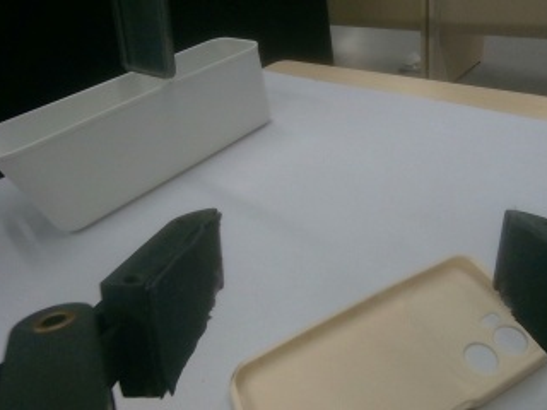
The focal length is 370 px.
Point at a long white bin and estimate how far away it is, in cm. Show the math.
Location: (93, 149)
Edges: (16, 185), (264, 87)
Size in the image = sqrt((264 - 16)^2 + (185 - 87)^2) = 267 px
Physical size: about 25.9 cm
Distance from the camera = focal length * physical size / size in the image = 370 * 25.9 / 267 = 35.9 cm
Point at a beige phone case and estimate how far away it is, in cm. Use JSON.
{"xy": [426, 349], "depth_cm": 21.0}
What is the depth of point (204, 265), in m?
0.084
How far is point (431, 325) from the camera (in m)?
0.221
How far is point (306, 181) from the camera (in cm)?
35.9
